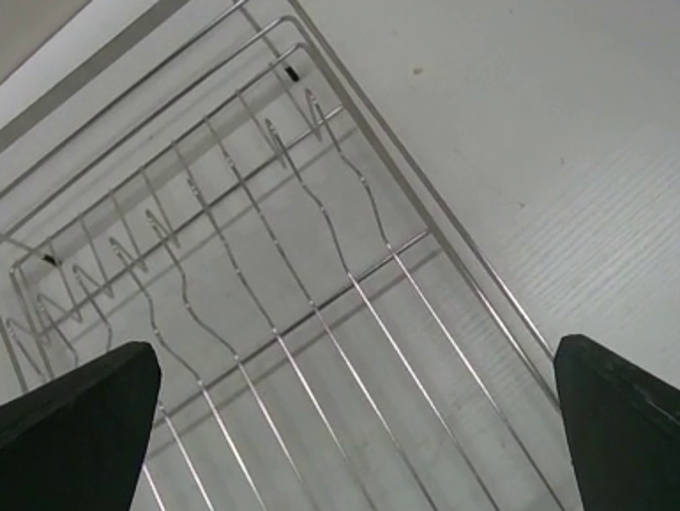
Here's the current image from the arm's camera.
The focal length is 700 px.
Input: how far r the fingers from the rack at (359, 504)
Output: 299mm
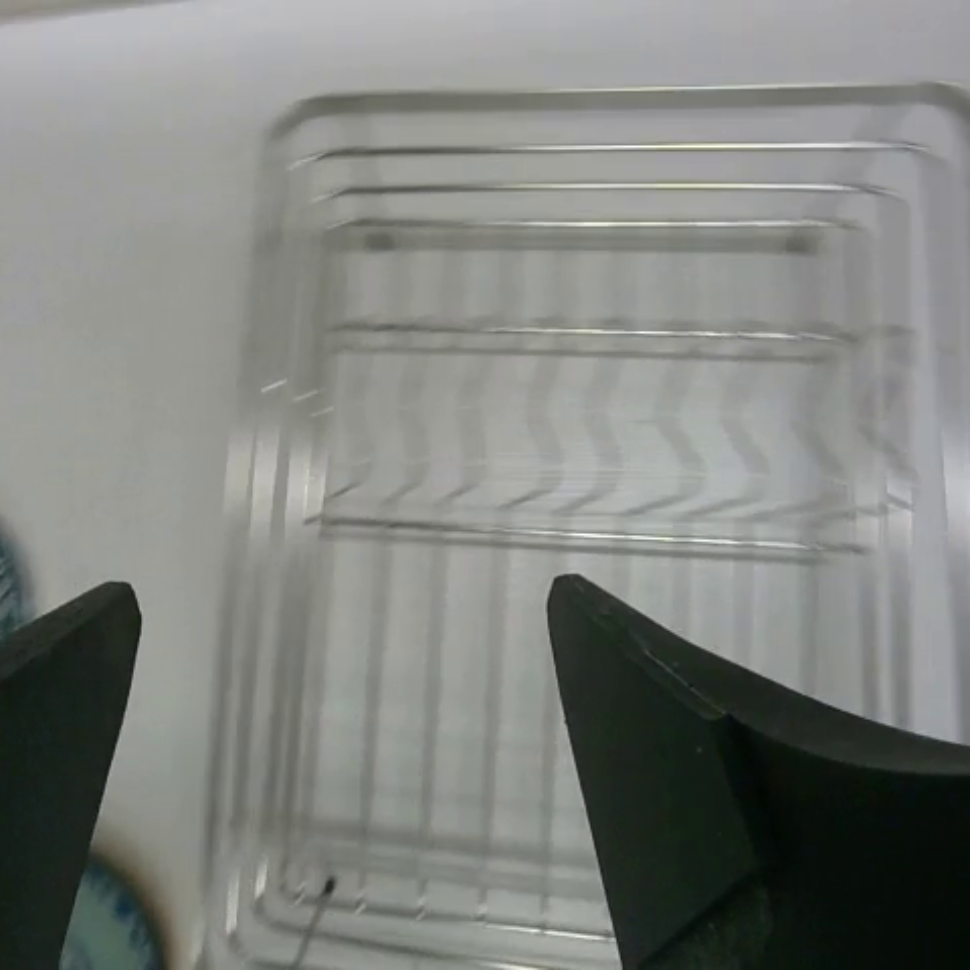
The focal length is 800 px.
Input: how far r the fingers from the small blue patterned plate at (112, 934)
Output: 377mm
